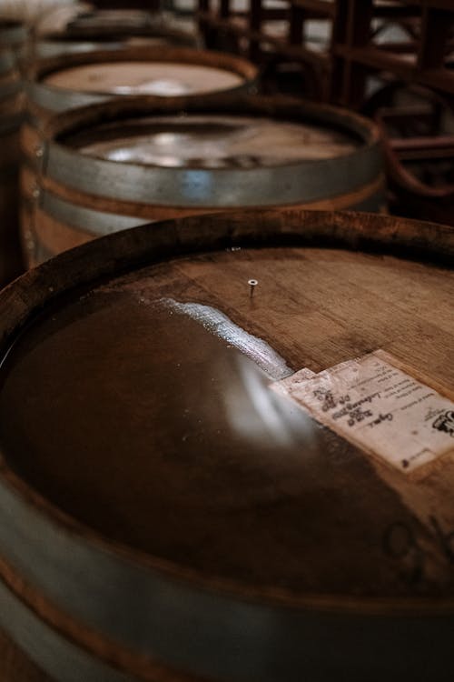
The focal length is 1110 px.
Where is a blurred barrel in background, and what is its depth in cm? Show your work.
Position in the image: (195, 163)
Endpoints: (40, 182), (378, 144)
Size in pixels = sqrt((378 - 40)^2 + (182 - 144)^2) = 340 px
Real size: about 61.0 cm
Depth = focal length * real size / size in pixels = 1110 * 61.0 / 340 = 199.1 cm
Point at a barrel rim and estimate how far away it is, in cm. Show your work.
Position in the image: (207, 178)
Endpoints: (44, 156), (379, 156)
Size in pixels = 379 - 44 = 335 px
Real size: about 56.1 cm
Depth = focal length * real size / size in pixels = 1110 * 56.1 / 335 = 185.9 cm
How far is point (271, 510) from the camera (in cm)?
126.7
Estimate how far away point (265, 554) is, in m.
1.225
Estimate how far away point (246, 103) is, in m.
2.341
